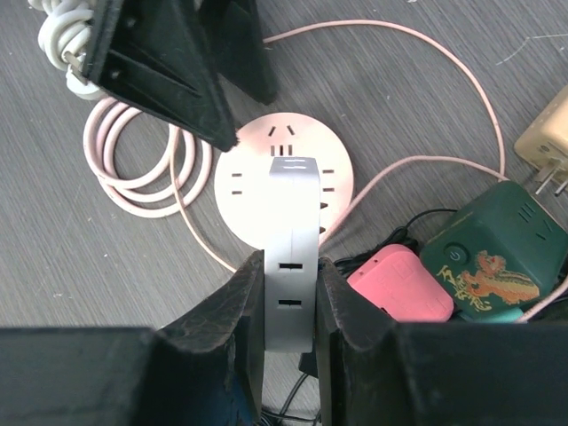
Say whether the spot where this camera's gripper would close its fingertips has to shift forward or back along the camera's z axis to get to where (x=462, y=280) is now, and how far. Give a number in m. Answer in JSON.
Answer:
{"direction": "forward", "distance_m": 0.073}

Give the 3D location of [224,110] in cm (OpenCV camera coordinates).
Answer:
(-3.3, -5.7, 21.4)

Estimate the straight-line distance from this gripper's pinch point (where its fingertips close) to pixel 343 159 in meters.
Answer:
0.13

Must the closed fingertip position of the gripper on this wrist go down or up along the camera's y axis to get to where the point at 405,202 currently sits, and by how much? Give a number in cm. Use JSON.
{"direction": "up", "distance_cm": 2.7}

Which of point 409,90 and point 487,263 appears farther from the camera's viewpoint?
point 409,90

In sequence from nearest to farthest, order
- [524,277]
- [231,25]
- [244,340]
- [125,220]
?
[244,340] → [524,277] → [231,25] → [125,220]

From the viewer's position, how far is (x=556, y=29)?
0.26m

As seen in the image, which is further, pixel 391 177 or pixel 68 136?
pixel 68 136

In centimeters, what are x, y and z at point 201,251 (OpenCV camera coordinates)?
(-6.6, 3.1, 31.2)

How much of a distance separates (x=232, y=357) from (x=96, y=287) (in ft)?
1.02

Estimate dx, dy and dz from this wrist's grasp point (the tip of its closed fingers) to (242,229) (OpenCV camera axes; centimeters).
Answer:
(-3.2, -0.8, 12.6)

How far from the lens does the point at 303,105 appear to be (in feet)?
0.99

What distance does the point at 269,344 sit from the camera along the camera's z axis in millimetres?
124

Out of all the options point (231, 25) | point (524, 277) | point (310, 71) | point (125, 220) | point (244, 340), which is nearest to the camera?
point (244, 340)

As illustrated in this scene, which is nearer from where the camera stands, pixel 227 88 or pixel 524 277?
pixel 524 277

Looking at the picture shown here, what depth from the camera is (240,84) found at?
29.2 cm

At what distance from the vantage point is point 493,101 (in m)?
0.27

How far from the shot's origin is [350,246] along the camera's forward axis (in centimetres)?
28.7

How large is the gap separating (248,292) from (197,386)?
5.2 centimetres

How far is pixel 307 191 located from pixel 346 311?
40 mm

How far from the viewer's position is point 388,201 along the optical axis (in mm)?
283

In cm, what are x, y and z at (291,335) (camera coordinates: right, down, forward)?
(0.3, 4.0, 12.3)

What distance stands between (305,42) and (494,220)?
0.20m

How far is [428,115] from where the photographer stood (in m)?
0.28

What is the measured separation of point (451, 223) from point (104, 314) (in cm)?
28.3

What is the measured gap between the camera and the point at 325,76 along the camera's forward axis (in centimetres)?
29.8

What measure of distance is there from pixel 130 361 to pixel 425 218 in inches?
10.63
